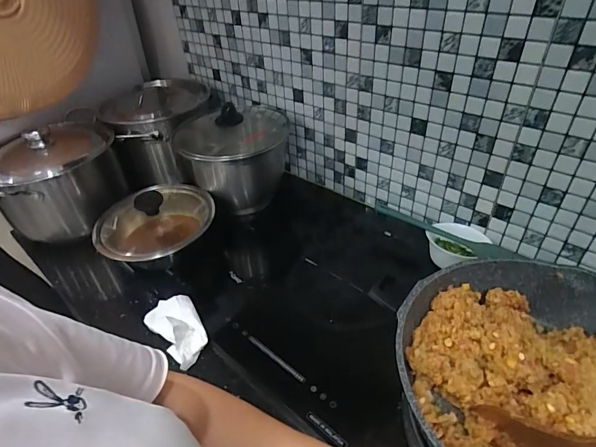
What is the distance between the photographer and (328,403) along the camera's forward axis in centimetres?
54.4

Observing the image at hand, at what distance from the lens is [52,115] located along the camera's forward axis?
36.72 inches

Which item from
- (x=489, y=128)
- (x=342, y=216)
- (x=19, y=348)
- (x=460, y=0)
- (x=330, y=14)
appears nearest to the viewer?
(x=19, y=348)

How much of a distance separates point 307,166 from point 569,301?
2.062 feet

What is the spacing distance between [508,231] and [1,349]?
2.428 feet

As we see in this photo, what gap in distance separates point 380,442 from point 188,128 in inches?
30.30

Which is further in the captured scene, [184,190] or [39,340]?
[184,190]

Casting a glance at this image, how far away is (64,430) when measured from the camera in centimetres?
17.1

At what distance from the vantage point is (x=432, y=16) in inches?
23.45

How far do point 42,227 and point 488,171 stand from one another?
92.1 centimetres

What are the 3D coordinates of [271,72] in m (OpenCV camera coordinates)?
(-0.065, -0.362, 0.897)

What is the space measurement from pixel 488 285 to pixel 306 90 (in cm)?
55.1

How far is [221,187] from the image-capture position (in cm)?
81.4

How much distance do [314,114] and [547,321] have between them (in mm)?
602

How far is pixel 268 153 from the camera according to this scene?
77.8 cm

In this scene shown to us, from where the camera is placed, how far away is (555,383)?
41.7cm

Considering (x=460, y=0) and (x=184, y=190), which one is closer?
(x=460, y=0)

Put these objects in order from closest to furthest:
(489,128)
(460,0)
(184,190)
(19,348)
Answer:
(19,348)
(460,0)
(489,128)
(184,190)

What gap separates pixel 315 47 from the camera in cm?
77.8

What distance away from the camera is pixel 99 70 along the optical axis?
50.65 inches

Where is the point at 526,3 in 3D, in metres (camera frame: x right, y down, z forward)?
(0.304, -0.294, 0.511)

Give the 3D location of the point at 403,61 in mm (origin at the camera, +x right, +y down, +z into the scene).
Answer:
(185, -285, 664)

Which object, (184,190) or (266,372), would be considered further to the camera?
(184,190)
